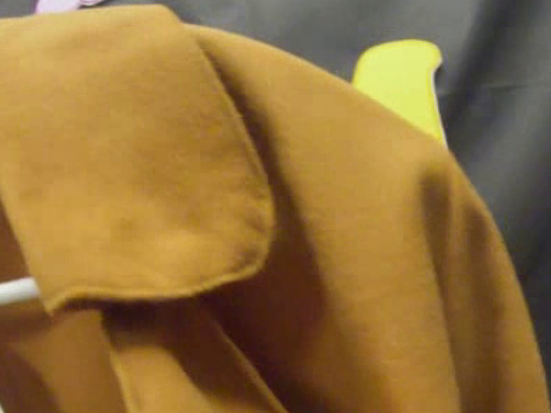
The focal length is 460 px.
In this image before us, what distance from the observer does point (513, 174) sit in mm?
600

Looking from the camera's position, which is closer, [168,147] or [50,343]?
[168,147]

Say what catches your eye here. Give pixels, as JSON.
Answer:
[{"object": "coat", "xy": [200, 298]}]

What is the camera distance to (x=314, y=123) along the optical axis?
0.423 feet

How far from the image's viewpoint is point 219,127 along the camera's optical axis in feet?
0.388

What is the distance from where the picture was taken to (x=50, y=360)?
0.471ft

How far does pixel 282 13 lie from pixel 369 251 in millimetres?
662

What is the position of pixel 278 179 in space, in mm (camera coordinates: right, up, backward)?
(1, 9, -127)

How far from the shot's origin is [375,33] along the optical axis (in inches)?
25.09

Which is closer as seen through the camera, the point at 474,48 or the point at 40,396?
the point at 40,396

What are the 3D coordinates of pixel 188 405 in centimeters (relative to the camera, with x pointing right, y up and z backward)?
(-2.2, -5.4, -9.9)

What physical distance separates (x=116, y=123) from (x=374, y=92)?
0.582 metres

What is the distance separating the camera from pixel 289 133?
12.7cm

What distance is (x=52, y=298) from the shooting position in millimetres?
99

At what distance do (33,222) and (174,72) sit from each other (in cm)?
5.8

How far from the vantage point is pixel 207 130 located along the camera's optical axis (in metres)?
0.118

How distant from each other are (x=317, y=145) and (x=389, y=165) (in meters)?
0.022

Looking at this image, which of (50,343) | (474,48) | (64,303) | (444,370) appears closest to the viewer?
(64,303)
